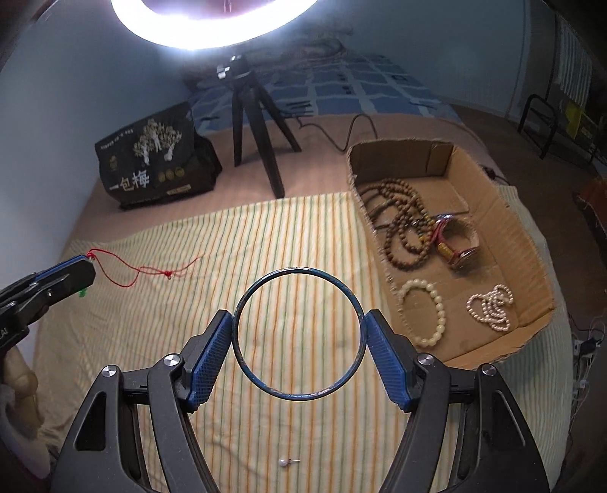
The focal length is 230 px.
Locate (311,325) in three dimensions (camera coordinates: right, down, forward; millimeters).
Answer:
(12, 70, 214)

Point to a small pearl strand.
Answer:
[491, 307]

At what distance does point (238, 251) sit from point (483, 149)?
52.2cm

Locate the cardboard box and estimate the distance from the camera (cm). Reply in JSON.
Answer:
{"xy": [487, 208], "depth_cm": 21.6}

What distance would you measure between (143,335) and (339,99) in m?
0.665

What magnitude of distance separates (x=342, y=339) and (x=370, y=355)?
0.100ft

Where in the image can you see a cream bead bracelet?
(425, 315)

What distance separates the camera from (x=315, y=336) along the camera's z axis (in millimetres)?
208

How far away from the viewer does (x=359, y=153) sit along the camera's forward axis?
0.865ft

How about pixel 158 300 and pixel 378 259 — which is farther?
pixel 158 300

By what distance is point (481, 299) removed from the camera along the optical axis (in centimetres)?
18.7

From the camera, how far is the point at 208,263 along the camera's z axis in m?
0.270

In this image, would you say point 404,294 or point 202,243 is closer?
point 404,294

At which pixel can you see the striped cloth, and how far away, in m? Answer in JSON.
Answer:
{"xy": [228, 247], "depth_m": 0.279}

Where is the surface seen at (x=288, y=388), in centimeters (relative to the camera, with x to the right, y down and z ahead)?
(-0.9, 12.3, 18.5)

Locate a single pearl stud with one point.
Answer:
[283, 463]

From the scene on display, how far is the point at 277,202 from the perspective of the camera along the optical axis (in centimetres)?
30.5

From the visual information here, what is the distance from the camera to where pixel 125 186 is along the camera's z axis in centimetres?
32.4

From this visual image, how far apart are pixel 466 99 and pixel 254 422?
202.4 cm

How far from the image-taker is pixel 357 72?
690 mm

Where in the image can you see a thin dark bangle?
(300,336)

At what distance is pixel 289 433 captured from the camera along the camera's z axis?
0.161 metres
